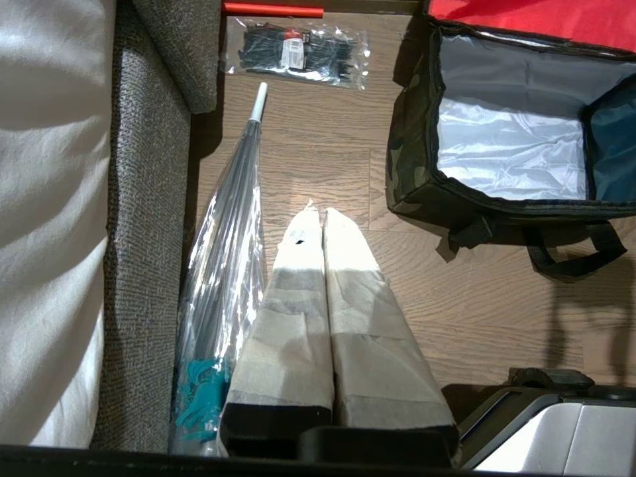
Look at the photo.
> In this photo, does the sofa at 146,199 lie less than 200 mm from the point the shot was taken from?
No
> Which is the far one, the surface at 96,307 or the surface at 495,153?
The surface at 495,153
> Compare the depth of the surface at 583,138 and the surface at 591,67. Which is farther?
The surface at 583,138
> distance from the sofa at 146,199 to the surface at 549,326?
603 mm
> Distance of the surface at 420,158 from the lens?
568 mm
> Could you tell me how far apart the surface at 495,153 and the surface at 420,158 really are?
208 mm
